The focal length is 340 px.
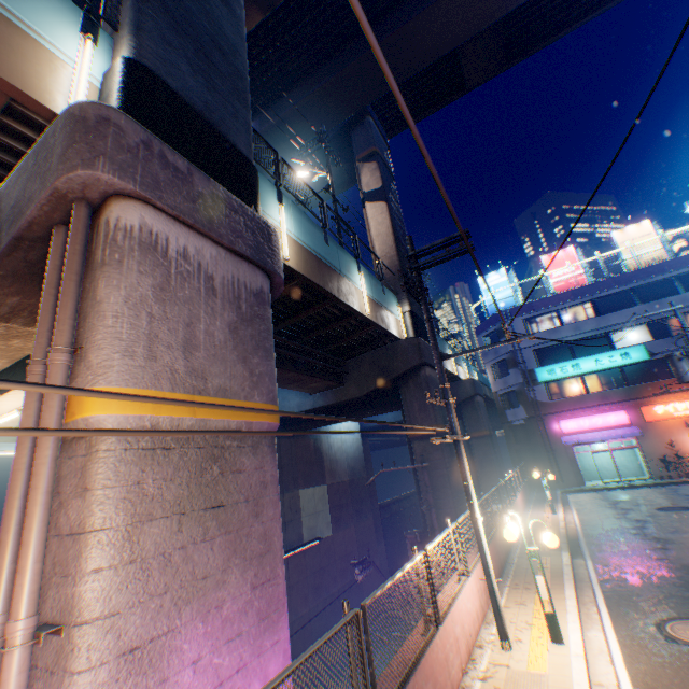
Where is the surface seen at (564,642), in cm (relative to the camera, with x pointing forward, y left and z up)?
(687, -439, -593)

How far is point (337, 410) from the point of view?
63.2 feet

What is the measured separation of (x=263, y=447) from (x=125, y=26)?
8.01m

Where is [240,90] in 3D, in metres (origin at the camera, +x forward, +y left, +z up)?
(8.64, 2.61, 6.36)

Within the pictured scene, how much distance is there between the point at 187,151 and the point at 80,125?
1729mm

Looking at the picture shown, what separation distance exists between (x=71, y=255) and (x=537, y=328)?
34.3 m

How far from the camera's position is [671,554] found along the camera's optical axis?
36.4 feet

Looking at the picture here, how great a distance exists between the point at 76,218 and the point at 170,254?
46.7 inches

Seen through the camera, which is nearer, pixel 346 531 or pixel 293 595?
pixel 293 595

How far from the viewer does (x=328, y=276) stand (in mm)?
11703

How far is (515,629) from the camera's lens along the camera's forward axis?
300 inches

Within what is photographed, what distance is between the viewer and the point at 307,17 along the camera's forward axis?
58.3ft

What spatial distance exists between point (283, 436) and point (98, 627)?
58.0 feet

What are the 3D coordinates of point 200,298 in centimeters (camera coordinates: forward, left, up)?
(551, 230, 73)

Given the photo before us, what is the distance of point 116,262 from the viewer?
4566 millimetres

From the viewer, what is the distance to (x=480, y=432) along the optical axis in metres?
27.1

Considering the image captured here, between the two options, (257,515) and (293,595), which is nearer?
(257,515)

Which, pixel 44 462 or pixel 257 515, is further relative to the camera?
pixel 257 515

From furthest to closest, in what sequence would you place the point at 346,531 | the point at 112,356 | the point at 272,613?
the point at 346,531 → the point at 272,613 → the point at 112,356

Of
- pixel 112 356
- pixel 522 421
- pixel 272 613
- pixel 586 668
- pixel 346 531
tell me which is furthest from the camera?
pixel 522 421

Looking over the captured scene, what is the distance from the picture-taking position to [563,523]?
52.8 ft

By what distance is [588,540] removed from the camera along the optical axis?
1374 cm

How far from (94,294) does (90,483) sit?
2.30 m
